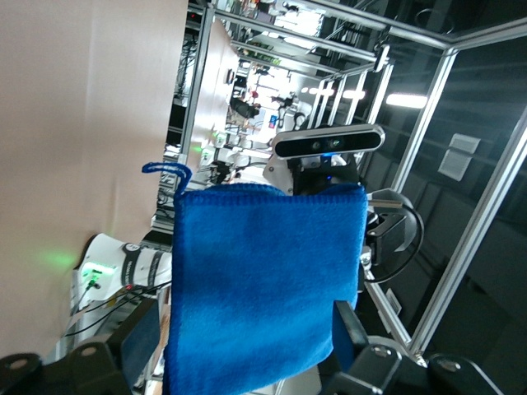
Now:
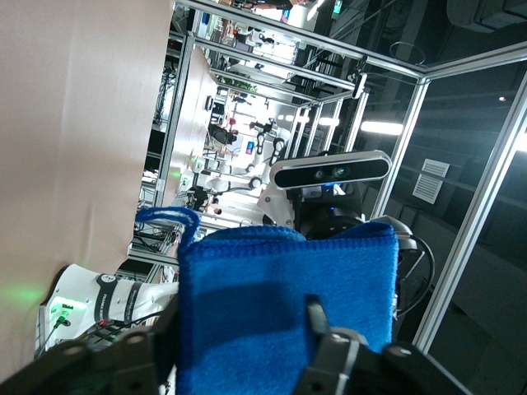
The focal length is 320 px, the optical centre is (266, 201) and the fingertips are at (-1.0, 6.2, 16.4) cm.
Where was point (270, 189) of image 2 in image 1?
[273, 159]
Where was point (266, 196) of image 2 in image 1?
[270, 166]
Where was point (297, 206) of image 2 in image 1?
[296, 175]
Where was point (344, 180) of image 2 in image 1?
[339, 151]
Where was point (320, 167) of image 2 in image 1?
[317, 138]
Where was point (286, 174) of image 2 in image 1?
[285, 144]
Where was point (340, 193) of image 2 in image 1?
[339, 164]
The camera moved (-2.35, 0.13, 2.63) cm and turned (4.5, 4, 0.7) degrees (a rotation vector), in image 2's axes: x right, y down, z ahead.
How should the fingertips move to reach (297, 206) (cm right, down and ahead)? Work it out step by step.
In image 1: (296, 175)
Lens distortion: small
Corrected for the turn = (296, 175) rotated by (-4.5, -4, -0.7) degrees = (273, 200)
Disparity in x = 273 - 297 = -24 px
Pixels from centre = 273 - 266 = 7 px
Depth = (focal length * move right - pixels from centre * move ahead) / disparity = (320 * (-2.35) - 7 * 2.63) / (-24) = (-752 - 18.41) / (-24) = -770.41 / (-24) = 32.1 cm
Right of the camera = (x - centre x) * depth / focal length = (297 - 266) * 32.1 / 320 = 3.1 cm
Down from the camera = (y - centre y) * depth / focal length = (206 - 201) * 32.1 / 320 = 0.5 cm
From the fingertips = (right, down, depth) - fingertips = (3.1, 0.5, 32.1) - (-1.0, 6.2, 16.4) = (4.1, -5.7, 15.7) cm
Would the fingertips close on that exact spot? no
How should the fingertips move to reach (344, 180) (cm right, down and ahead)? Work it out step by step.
In image 1: (339, 151)
Lens distortion: small
Corrected for the turn = (339, 151) rotated by (-4.5, -4, -0.7) degrees = (315, 176)
Disparity in x = 315 - 344 = -29 px
Pixels from centre = 315 - 266 = 49 px
Depth = (focal length * move right - pixels from centre * move ahead) / disparity = (320 * (-2.35) - 49 * 2.63) / (-29) = (-752 - 128.87) / (-29) = -880.87 / (-29) = 30.4 cm
Right of the camera = (x - centre x) * depth / focal length = (344 - 266) * 30.4 / 320 = 7.4 cm
Down from the camera = (y - centre y) * depth / focal length = (180 - 201) * 30.4 / 320 = -2.0 cm
From the fingertips = (right, down, depth) - fingertips = (7.4, -2.0, 30.4) - (-1.0, 6.2, 16.4) = (8.4, -8.2, 14.0) cm
Would the fingertips close on that exact spot? no
